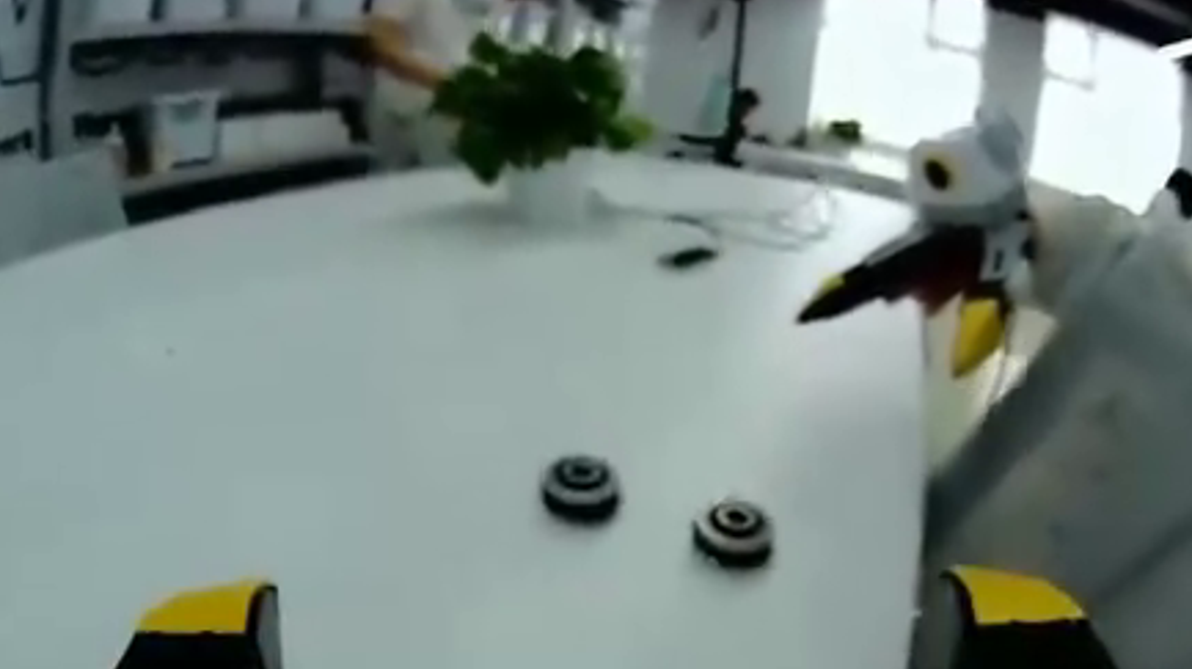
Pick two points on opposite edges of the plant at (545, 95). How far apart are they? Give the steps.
Physical size ≈ 28.0 cm
Edges: (452, 118), (624, 76)
Size in pixels = sqrt((624 - 452)^2 + (118 - 76)^2) = 177 px
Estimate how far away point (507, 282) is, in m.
0.66
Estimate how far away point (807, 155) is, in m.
3.29
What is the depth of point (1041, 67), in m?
3.76
